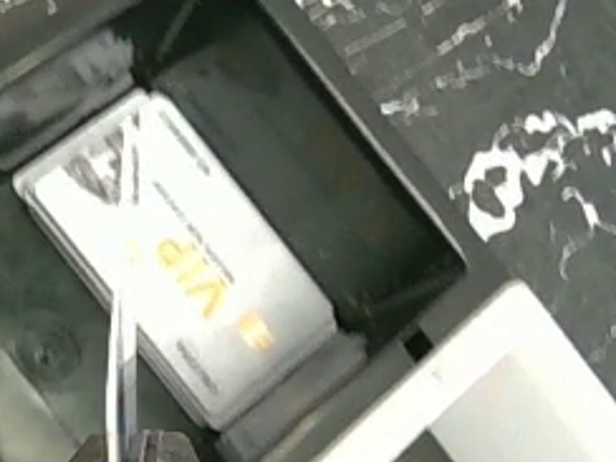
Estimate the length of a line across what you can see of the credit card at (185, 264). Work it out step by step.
Physical span ≈ 9.5 cm
Endpoints: (82, 130), (277, 382)
Span in the image = √((277 - 82)² + (382 - 130)²) = 319 px
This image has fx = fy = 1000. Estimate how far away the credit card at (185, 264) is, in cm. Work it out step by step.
Distance = focal length · physical span / span in the image = 1000 · 9.5 / 319 = 29.8 cm
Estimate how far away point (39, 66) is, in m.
0.229
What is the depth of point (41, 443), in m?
0.285
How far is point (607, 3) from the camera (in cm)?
38.2
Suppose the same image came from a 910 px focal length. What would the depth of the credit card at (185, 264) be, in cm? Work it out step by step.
Distance = focal length · physical span / span in the image = 910 · 9.5 / 319 = 27.1 cm
